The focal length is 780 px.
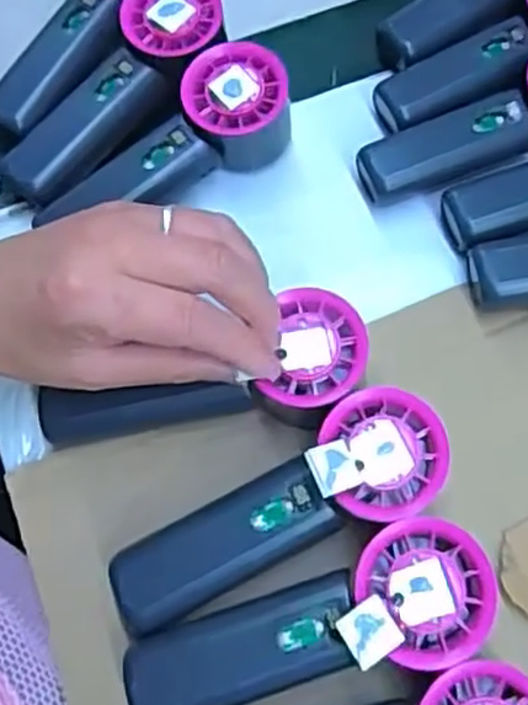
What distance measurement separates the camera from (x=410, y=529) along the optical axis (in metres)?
0.335

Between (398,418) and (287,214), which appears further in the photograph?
(287,214)

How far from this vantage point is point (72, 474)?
1.303ft

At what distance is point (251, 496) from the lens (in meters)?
0.362

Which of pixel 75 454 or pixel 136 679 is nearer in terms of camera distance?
pixel 136 679

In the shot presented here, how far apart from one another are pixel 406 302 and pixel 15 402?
0.213 metres

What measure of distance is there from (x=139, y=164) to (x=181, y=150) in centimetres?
2.4

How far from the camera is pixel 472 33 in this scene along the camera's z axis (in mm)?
441

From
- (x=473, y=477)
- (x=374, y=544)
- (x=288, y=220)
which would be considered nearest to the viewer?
(x=374, y=544)

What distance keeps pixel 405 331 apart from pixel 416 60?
0.545ft

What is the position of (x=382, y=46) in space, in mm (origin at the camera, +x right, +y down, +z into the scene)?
(74, -192, 464)

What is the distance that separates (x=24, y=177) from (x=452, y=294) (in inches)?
9.53

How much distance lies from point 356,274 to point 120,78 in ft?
0.567

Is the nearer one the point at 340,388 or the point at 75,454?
the point at 340,388

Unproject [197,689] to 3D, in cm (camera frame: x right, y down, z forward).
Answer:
(-2.6, 13.5, 34.0)

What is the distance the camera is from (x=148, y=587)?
350mm

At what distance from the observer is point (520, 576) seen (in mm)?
371

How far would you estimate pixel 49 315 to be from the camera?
311 mm

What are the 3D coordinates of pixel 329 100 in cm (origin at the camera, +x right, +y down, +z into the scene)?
(4.1, -15.8, 46.7)

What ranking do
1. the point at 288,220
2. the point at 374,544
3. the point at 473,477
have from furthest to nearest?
the point at 288,220 > the point at 473,477 > the point at 374,544

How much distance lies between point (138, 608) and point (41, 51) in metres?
0.304

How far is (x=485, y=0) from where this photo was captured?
0.446 m

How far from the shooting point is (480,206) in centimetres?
41.1
